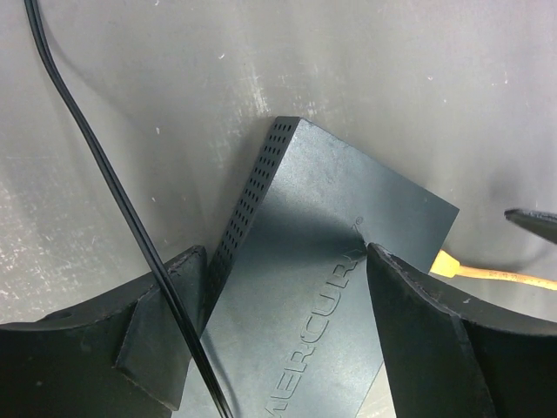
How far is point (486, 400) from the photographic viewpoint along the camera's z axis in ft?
0.206

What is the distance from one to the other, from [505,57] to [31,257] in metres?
0.248

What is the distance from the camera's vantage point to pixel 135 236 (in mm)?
136

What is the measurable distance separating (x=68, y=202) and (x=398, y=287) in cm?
12.2

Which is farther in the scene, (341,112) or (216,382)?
(341,112)

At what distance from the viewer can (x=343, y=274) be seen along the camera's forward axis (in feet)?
0.491

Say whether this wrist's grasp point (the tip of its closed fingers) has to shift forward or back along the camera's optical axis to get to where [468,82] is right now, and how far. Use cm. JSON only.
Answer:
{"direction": "forward", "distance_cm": 3.2}

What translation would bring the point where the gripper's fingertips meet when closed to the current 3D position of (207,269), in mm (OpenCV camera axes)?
(-35, 8, 2)

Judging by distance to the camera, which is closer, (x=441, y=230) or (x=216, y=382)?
(x=216, y=382)

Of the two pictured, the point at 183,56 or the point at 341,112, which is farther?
the point at 341,112

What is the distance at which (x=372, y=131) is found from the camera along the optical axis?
6.59 inches

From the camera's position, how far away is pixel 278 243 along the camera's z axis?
135 mm

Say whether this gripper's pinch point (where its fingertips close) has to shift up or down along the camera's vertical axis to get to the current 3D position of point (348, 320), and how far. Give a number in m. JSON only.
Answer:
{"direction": "down", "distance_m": 0.032}

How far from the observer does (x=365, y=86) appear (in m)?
0.160

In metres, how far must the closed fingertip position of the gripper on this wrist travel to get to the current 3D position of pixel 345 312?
0.040

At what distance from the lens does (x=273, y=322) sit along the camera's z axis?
14.3cm

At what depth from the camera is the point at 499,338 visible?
2.16 inches

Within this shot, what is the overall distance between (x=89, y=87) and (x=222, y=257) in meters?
0.081

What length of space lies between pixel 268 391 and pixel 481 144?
0.579ft

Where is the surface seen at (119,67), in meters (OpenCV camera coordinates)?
(-0.059, -0.052, 0.122)

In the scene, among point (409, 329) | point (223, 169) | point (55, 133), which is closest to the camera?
point (409, 329)

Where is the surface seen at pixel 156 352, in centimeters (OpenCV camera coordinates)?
(-3.6, 4.0, 9.5)

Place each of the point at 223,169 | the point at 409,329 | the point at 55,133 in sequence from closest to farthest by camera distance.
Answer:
the point at 409,329
the point at 55,133
the point at 223,169

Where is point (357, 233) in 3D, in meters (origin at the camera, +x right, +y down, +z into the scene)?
(0.032, 0.010, 0.147)

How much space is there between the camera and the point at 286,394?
0.513 feet

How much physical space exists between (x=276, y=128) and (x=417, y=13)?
0.298 feet

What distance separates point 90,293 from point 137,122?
7.2cm
